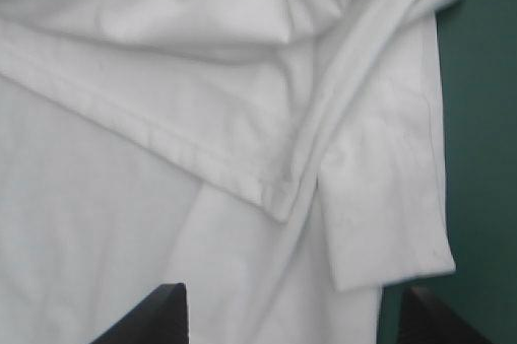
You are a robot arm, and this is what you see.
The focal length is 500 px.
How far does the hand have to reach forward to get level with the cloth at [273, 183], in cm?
Looks like 16.3 cm.
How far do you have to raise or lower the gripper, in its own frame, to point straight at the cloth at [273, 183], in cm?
It's 2.4 cm down.
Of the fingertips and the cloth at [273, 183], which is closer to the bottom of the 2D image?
The fingertips are closer to the bottom edge than the cloth at [273, 183].
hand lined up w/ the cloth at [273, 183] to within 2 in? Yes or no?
Yes.
